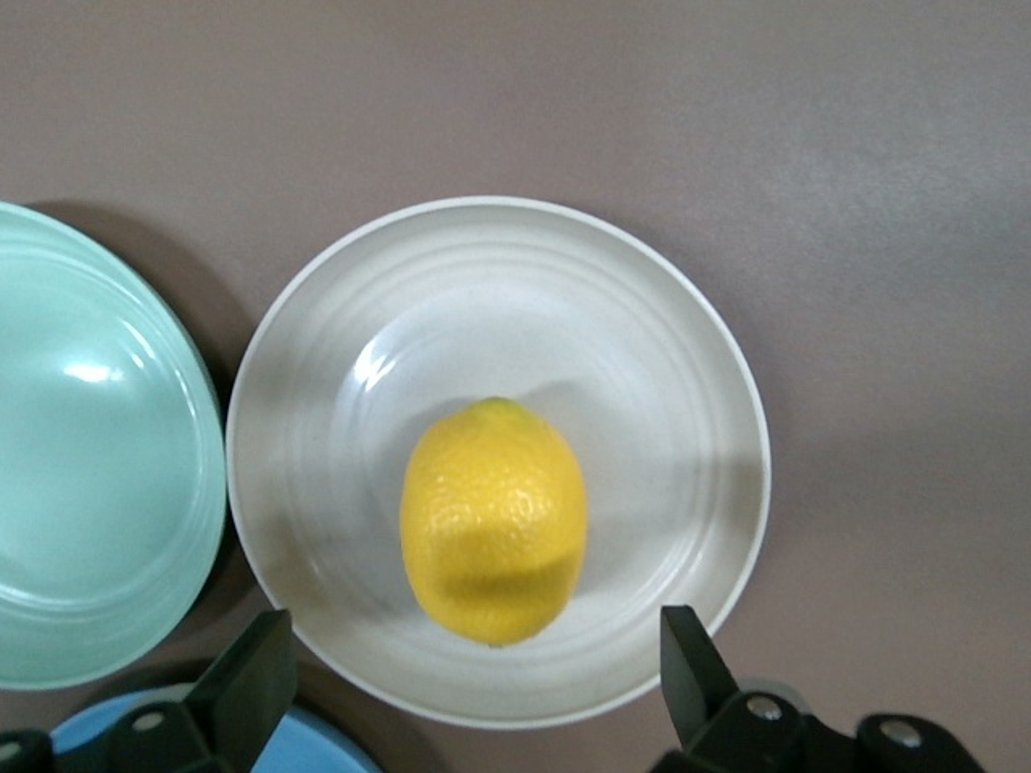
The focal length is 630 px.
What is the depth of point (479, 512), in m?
0.185
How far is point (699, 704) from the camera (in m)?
0.116
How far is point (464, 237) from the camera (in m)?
0.221
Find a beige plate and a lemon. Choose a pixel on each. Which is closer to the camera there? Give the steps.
Beige plate: at (485, 226), depth: about 21.7 cm
Lemon: at (495, 519), depth: about 18.4 cm
Compare the depths: 18.4 < 21.7
Closer: lemon
